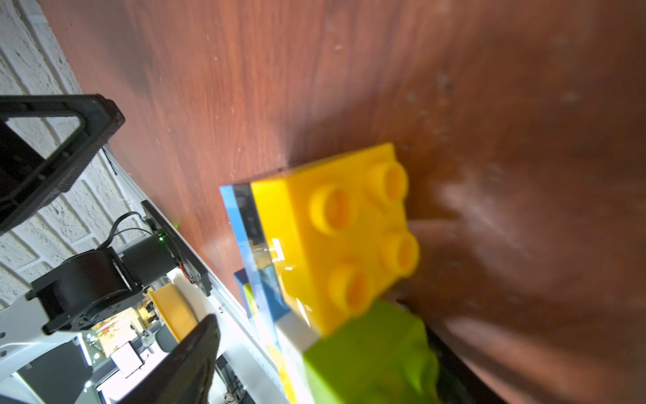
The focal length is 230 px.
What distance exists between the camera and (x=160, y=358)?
5.135 ft

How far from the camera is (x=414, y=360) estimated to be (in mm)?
63

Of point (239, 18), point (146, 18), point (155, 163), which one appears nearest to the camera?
point (239, 18)

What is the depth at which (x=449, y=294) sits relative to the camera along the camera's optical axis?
75 millimetres

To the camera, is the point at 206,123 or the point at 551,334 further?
the point at 206,123

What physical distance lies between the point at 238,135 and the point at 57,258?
76.0cm

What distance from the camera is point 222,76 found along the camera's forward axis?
0.338 feet

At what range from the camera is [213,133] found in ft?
0.437

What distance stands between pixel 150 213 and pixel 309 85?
16.33 inches

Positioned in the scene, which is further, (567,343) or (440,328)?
(440,328)

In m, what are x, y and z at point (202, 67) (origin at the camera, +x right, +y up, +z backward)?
(-0.055, 0.060, -0.111)

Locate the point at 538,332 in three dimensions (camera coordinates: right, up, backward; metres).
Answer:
(0.061, -0.034, -0.062)

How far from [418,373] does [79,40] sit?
1.232ft

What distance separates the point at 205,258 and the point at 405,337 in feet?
0.949

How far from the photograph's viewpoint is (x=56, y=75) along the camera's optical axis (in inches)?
15.57

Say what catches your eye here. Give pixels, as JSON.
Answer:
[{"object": "yellow studded brick", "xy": [335, 237]}, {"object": "green brick", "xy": [370, 353]}]

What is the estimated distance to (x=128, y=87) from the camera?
0.196 meters

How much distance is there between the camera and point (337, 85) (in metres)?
0.068
